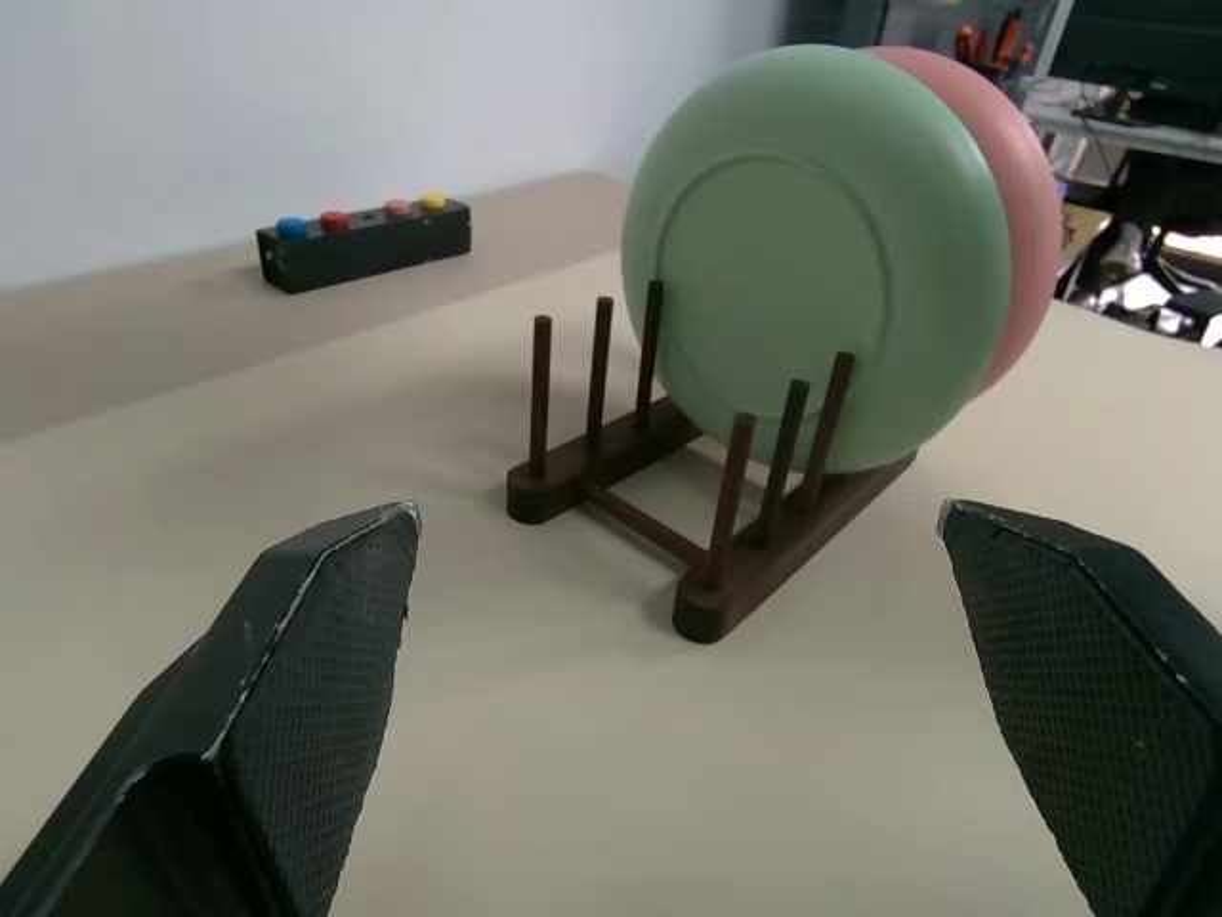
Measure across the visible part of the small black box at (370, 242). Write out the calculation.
Physical size ≈ 17.2 cm
Endpoints: (261, 260), (470, 227)
Size in pixels = sqrt((470 - 261)^2 + (260 - 227)^2) = 212 px
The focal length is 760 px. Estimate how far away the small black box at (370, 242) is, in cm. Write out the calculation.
Depth = focal length * physical size / size in pixels = 760 * 17.2 / 212 = 61.7 cm
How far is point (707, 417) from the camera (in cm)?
38.9
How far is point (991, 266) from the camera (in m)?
0.285
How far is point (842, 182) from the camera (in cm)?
29.3
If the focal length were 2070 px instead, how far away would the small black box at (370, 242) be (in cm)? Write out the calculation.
Depth = focal length * physical size / size in pixels = 2070 * 17.2 / 212 = 167.9 cm
